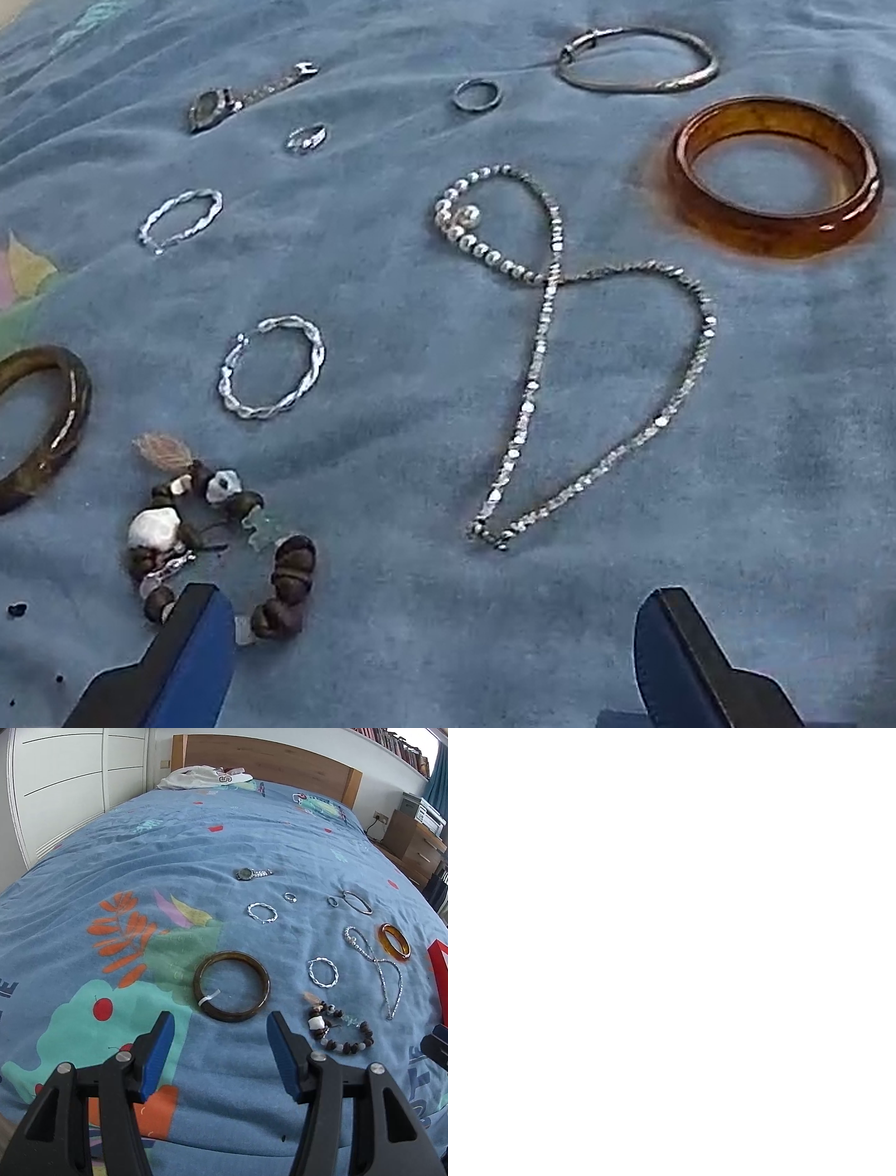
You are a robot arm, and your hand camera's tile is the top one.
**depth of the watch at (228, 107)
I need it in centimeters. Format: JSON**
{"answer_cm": 37.8}

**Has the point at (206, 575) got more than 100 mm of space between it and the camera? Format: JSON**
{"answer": true}

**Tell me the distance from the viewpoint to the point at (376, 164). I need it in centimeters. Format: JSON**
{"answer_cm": 30.9}

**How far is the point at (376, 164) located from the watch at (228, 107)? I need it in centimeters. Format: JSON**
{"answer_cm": 12.1}

